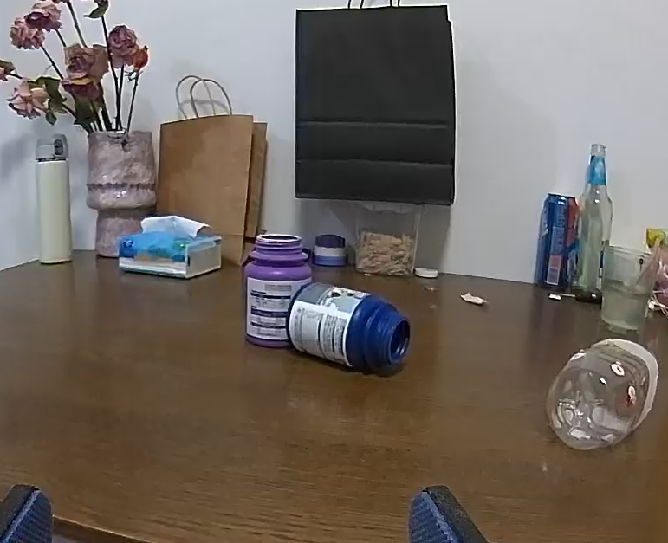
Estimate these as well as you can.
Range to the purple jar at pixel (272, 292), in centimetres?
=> 47
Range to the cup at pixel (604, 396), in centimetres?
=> 32
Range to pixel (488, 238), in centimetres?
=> 94
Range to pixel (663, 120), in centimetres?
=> 85
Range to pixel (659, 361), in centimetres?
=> 53
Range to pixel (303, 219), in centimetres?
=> 98
